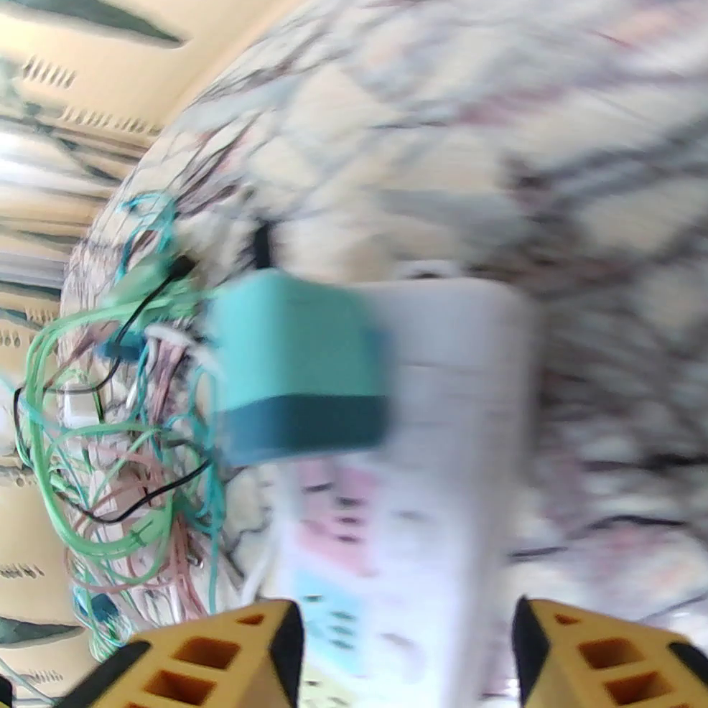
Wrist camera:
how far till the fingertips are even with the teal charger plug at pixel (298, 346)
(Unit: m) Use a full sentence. In the pointing direction, the distance still to close between the jaws and the teal charger plug at pixel (298, 346) is 0.040m.
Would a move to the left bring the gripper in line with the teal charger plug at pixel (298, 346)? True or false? True.
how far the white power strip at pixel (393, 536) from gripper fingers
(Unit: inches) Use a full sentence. The white power strip at pixel (393, 536) lies roughly 1.6in from the fingertips.
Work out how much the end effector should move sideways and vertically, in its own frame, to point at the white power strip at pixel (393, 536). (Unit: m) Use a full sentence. To line the gripper up with the white power strip at pixel (393, 536) in its own frame, it should move 0.008m left and 0.022m down.
